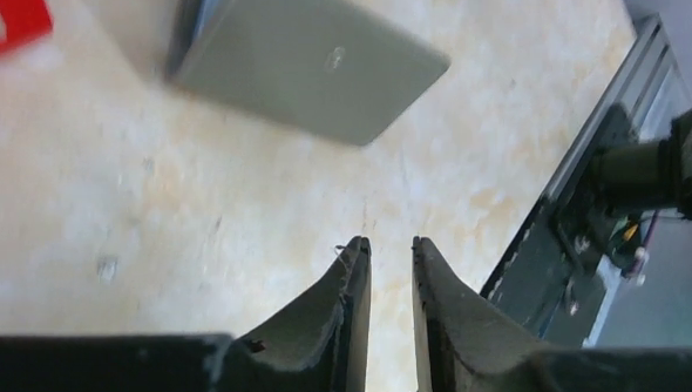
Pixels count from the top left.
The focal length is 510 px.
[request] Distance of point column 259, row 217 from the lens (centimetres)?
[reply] 24.6 centimetres.
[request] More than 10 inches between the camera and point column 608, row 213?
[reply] Yes.
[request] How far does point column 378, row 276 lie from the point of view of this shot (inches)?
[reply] 11.3 inches.
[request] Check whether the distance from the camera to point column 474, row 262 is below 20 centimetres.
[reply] No.
